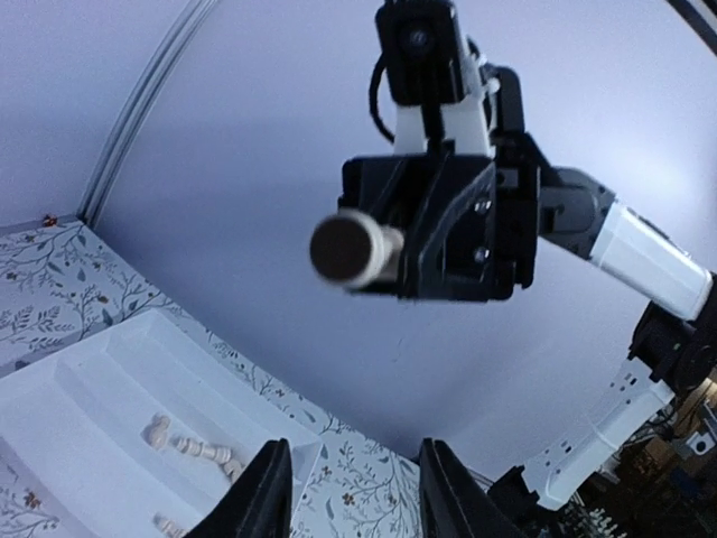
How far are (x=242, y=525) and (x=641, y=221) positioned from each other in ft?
1.06

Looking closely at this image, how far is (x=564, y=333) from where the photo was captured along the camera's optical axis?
0.55 metres

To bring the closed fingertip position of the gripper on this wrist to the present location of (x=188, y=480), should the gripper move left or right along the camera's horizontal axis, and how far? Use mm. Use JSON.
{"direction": "left", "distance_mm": 155}

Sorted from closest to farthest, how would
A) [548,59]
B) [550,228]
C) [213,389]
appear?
[550,228], [213,389], [548,59]

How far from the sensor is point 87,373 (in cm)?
31.2

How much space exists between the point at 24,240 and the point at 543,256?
29.33 inches

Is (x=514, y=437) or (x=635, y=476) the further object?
(x=635, y=476)

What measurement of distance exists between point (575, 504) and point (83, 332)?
101.0cm

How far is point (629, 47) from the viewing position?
1.452ft

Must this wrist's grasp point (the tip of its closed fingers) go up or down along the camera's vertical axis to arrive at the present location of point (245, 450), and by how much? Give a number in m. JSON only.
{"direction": "down", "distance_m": 0.140}

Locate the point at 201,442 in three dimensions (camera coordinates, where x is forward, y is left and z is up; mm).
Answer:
(342, 158, -183)

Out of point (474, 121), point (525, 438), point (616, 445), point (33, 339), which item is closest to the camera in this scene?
point (474, 121)

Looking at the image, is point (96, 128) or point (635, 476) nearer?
point (96, 128)

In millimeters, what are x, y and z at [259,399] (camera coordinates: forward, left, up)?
(423, 113, -161)

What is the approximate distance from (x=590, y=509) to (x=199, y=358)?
94.5 centimetres

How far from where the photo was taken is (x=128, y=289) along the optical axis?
472mm

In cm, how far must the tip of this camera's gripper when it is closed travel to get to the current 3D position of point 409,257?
5.8

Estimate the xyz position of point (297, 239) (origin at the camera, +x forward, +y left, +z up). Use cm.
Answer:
(55.7, 8.5, 3.6)

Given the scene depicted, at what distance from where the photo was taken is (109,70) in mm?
420

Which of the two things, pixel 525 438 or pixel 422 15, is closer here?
pixel 422 15

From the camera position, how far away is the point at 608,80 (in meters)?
0.46

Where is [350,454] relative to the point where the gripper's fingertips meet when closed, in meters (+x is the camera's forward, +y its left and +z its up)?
(0.391, 0.007, -0.212)

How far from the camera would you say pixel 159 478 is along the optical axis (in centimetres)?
27.6

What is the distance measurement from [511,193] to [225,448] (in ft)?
1.14

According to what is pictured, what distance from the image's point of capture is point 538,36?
1.510 ft

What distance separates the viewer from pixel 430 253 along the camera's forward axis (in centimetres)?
11.6

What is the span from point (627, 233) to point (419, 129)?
198mm
